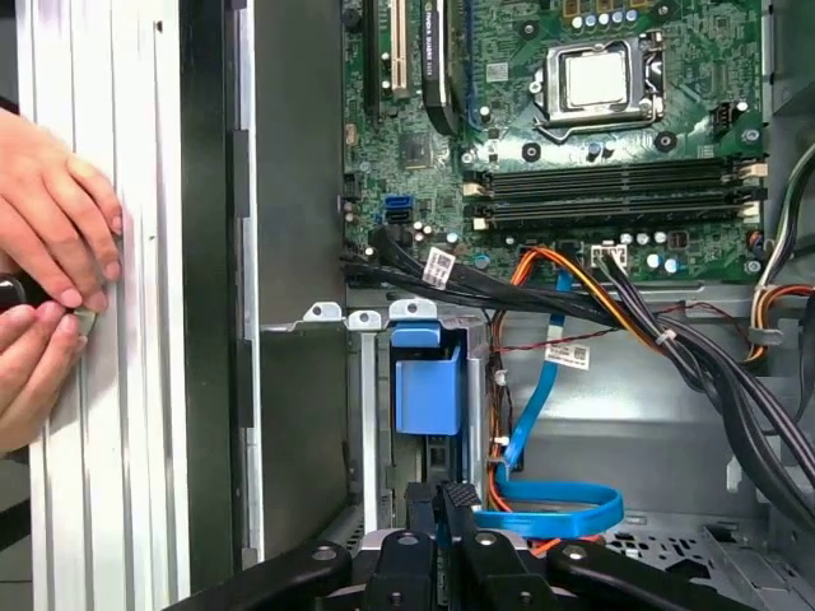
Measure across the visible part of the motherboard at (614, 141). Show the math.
Real size ≈ 24.6 cm
Opposite edges: (344, 141), (764, 141)
Size in pixels = 764 − 344 = 420 px
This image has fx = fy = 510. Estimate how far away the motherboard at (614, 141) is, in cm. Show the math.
Depth = focal length × real size ÷ size in pixels = 510 × 24.6 ÷ 420 = 29.9 cm
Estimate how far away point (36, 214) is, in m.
0.363
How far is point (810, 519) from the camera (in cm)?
17.8
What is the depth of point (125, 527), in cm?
40.0
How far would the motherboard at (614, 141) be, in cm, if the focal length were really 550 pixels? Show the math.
Depth = focal length × real size ÷ size in pixels = 550 × 24.6 ÷ 420 = 32.2 cm
